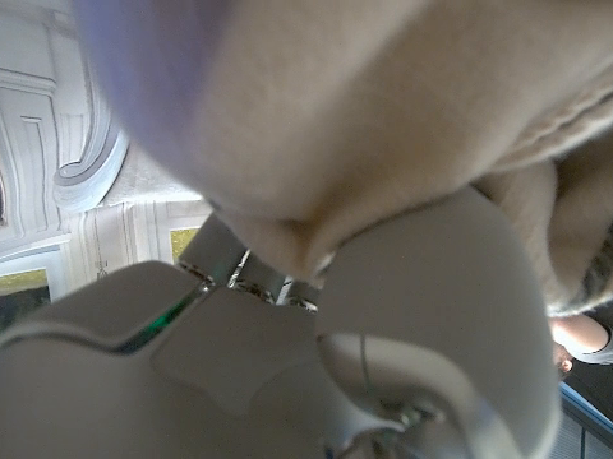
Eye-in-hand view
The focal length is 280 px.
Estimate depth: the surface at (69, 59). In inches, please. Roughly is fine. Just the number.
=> 15
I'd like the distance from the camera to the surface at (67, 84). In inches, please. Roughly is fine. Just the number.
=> 15
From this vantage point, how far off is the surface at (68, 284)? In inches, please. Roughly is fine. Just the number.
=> 22
